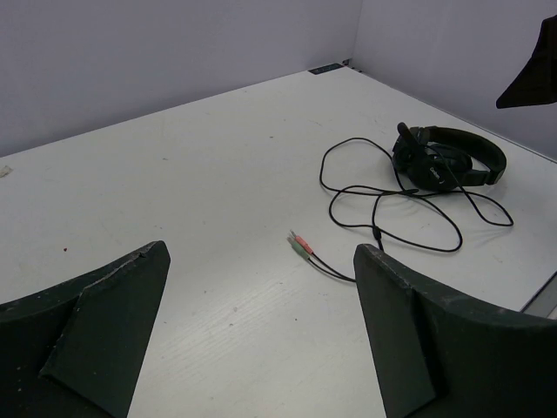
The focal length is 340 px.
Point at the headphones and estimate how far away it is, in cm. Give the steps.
Pixel: (424, 161)
Edge pixels: (393, 154), (506, 166)
Apparent size = sqrt((506 - 393)^2 + (166 - 154)^2) = 114 px
Real size ≈ 18.5 cm
Distance = focal length * real size / apparent size = 340 * 18.5 / 114 = 55.2 cm
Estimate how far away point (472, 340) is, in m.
0.061
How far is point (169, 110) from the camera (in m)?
0.739
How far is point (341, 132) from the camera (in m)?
0.693
